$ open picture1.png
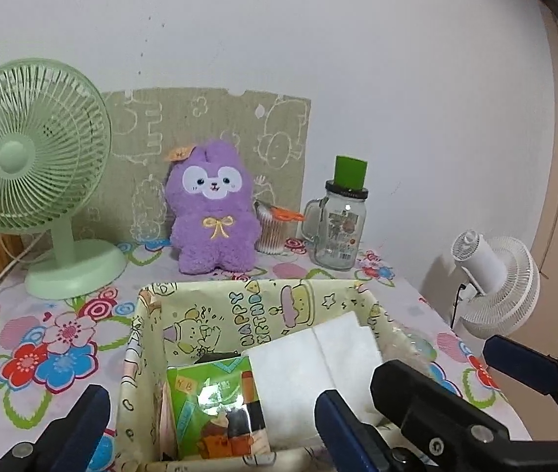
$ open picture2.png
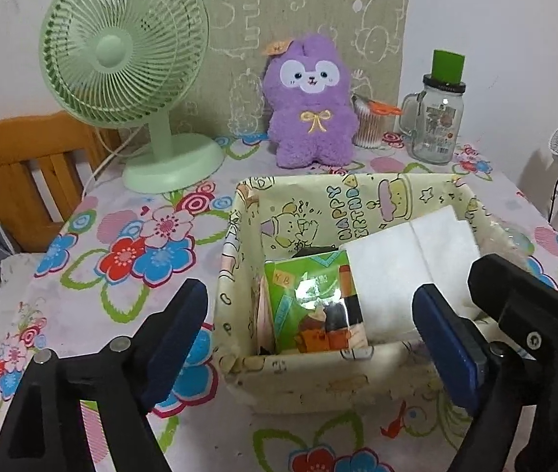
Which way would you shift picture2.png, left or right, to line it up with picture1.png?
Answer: Left
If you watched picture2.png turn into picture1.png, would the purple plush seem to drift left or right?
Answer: Left
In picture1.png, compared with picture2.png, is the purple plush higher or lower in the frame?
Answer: Lower
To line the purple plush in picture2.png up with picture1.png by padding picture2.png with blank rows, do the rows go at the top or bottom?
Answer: Top
